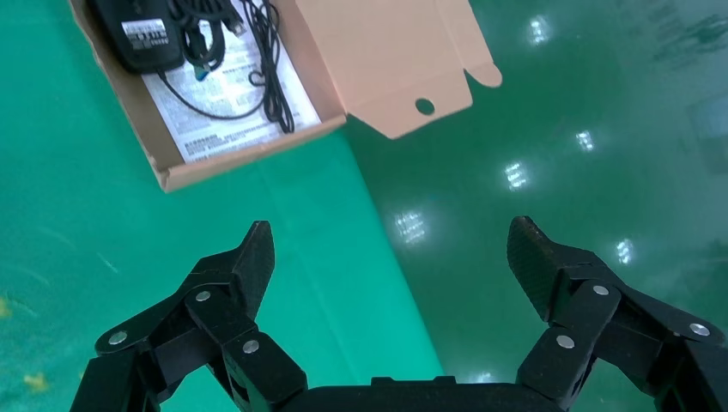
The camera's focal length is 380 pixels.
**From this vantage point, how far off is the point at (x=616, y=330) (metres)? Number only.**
0.097

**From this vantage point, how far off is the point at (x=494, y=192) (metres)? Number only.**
0.561

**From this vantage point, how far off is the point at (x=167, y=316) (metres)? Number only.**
0.095

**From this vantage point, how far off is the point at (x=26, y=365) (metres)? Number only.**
0.269

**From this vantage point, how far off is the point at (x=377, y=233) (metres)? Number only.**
0.449

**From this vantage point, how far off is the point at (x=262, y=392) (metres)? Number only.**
0.071

